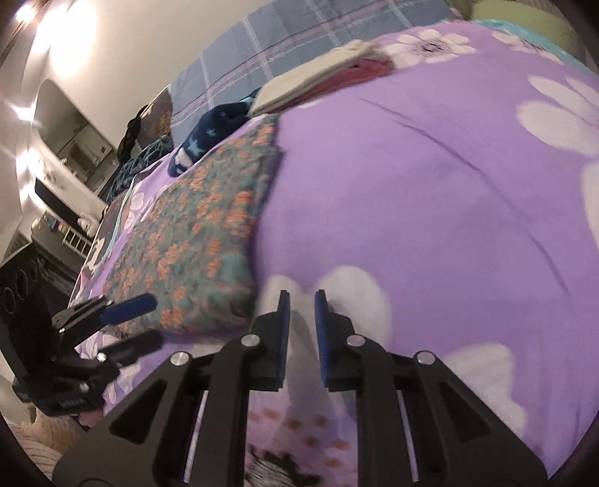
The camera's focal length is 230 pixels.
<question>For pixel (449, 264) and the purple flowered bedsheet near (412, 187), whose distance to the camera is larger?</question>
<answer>The purple flowered bedsheet near (412, 187)</answer>
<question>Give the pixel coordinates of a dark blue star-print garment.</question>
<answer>(210, 131)</answer>
